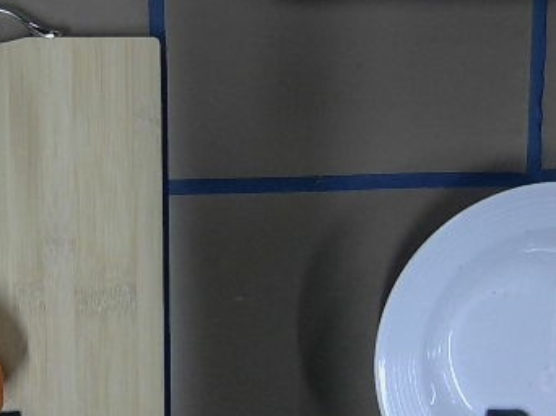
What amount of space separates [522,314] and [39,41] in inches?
13.89

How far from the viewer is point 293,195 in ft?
1.590

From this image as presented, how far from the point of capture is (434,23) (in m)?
0.479

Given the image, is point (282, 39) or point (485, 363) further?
point (485, 363)

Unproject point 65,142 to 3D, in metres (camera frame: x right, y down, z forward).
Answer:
(-0.128, -0.039, 0.442)

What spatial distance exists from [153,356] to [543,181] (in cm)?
27.6

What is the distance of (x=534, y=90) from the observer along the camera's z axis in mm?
498

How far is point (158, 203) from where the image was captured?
459mm

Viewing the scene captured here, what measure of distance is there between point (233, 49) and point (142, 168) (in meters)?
0.093

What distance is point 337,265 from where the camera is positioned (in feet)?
1.633

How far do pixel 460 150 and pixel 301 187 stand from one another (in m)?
0.105

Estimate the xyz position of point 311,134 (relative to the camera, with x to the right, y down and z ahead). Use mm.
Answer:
(21, -47, 479)

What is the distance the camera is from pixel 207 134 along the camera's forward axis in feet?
1.537

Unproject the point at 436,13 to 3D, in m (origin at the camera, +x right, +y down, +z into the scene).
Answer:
(0.099, -0.122, 0.478)

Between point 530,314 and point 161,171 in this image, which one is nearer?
point 161,171

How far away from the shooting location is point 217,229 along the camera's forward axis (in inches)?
18.91

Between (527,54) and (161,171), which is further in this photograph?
(527,54)

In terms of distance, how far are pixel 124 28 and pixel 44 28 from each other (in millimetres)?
49

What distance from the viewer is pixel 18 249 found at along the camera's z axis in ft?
1.471

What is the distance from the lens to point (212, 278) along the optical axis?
485mm

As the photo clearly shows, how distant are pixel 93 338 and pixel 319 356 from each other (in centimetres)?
14.8
